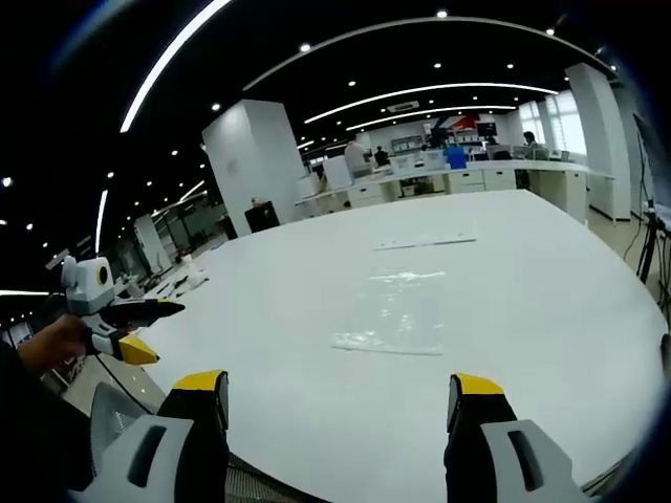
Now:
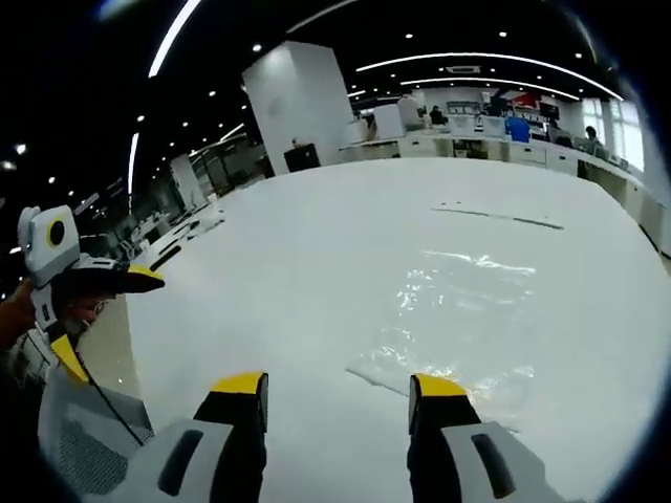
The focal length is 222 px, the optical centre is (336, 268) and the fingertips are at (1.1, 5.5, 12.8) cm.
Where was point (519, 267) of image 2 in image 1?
[436, 280]
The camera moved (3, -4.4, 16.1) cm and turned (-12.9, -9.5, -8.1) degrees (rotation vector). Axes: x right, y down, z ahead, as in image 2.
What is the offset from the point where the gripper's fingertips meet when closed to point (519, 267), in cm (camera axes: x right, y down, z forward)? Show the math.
Match in image 1: (436, 280)
Lens distortion: too large to triangulate
Estimated depth ~ 22.3 cm
Right of the camera ~ 24.5 cm
Down from the camera ~ -0.2 cm
Offset = (right, down, depth) - fingertips = (24.5, -0.2, 22.3) - (1.1, 5.5, 12.8) = (23.4, -5.7, 9.5) cm
Is that point where the fingertips would close? no
